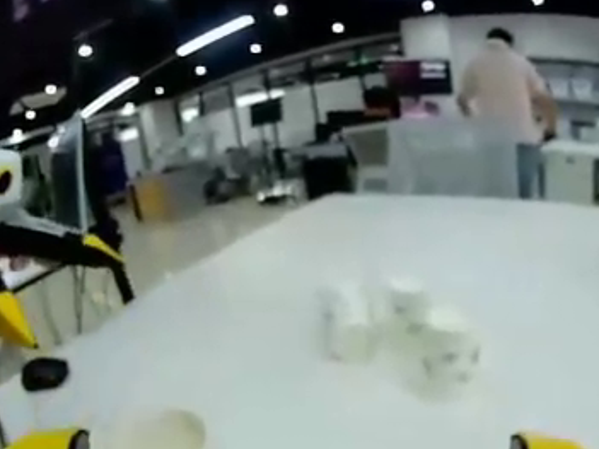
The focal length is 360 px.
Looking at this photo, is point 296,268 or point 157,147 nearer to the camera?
point 296,268

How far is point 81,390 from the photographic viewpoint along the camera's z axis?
400mm

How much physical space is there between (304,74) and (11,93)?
4.504 metres

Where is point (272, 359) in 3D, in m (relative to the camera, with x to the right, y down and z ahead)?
(-0.034, 0.167, 0.428)

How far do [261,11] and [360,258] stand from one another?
15.430 ft

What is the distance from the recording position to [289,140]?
215.00 inches

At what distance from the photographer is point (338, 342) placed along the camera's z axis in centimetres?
39.3

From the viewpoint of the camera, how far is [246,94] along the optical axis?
568.4 centimetres

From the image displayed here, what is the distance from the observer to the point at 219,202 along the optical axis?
17.760ft

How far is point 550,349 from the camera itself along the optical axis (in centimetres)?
33.7

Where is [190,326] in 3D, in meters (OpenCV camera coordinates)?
(-0.175, 0.160, 0.542)

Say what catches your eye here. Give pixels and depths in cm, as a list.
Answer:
- table (584, 340): 33.2 cm

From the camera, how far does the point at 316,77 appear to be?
5.373 m

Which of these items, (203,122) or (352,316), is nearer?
(352,316)

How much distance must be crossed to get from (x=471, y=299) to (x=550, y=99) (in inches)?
87.33

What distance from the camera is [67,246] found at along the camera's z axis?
0.964 ft

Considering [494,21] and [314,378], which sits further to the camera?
[494,21]

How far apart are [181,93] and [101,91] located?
138.8 centimetres
